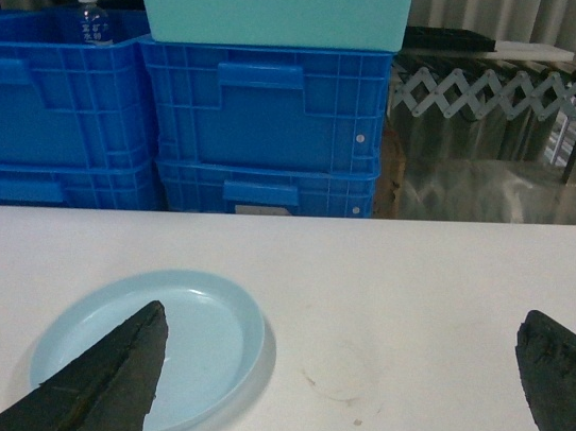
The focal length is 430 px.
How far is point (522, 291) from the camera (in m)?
0.466
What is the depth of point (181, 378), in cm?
34.0
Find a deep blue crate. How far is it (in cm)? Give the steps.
Location: (269, 107)
Edge pixels: (156, 100), (383, 114)
Size in the image = √((383 − 156)² + (114 − 100)²) = 227 px
True size ≈ 29.6 cm
Depth = focal length × true size ÷ size in the image = 430 × 29.6 ÷ 227 = 56.1 cm
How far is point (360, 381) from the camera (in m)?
0.349
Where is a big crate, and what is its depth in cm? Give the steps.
Location: (219, 189)
Edge pixels: (163, 185), (371, 196)
Size in the image = √((371 − 163)² + (196 − 185)²) = 208 px
True size ≈ 29.9 cm
Depth = focal length × true size ÷ size in the image = 430 × 29.9 ÷ 208 = 61.8 cm
